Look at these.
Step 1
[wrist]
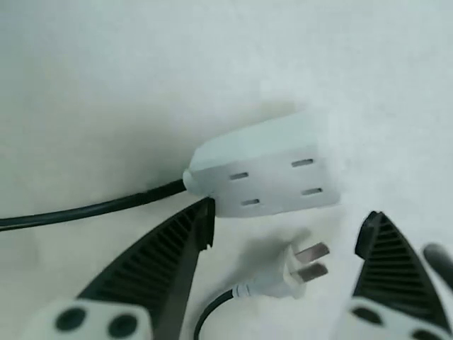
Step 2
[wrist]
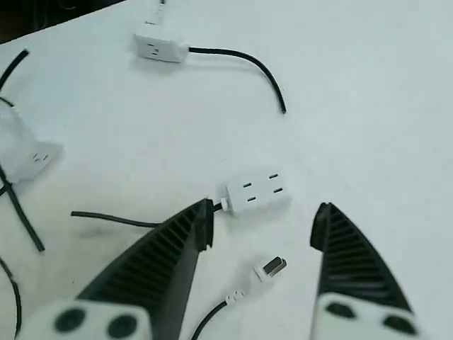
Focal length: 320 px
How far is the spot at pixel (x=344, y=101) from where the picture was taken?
Approx. 30 cm.

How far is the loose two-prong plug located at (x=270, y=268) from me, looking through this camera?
Approx. 24 cm.

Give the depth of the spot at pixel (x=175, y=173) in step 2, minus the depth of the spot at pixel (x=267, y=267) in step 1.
15 cm.

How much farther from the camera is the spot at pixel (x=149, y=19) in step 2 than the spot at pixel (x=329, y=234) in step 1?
23 cm.

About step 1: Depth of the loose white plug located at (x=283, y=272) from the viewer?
Approx. 13 cm.

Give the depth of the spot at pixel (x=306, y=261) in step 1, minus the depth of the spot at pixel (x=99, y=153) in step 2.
-18 cm.

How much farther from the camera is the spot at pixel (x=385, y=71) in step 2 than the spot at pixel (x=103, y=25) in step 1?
20 cm.

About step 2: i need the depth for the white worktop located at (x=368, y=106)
Approx. 30 cm.

